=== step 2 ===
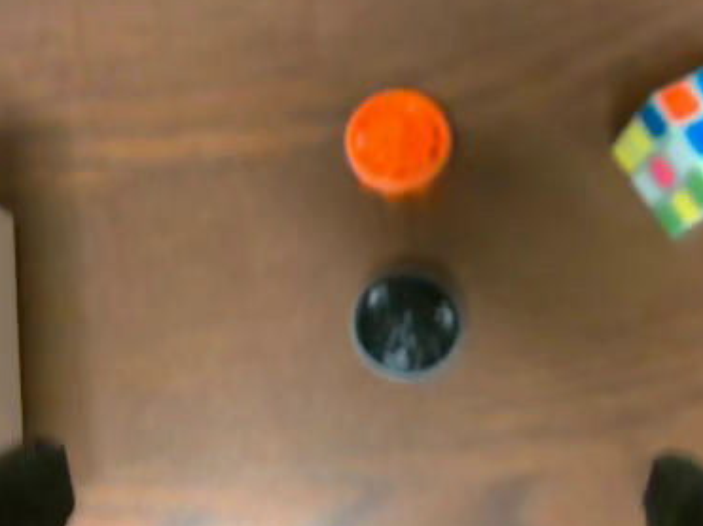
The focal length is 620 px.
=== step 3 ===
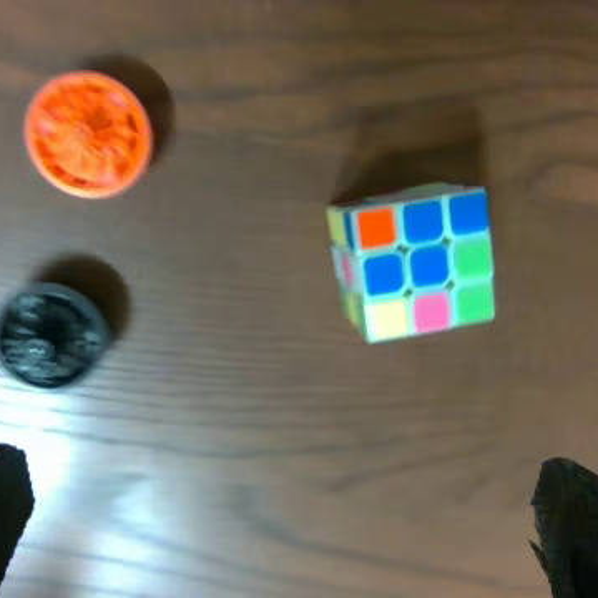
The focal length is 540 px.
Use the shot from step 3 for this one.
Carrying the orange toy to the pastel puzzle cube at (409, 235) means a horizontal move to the right in the frame.
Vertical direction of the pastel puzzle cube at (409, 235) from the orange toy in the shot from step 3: down
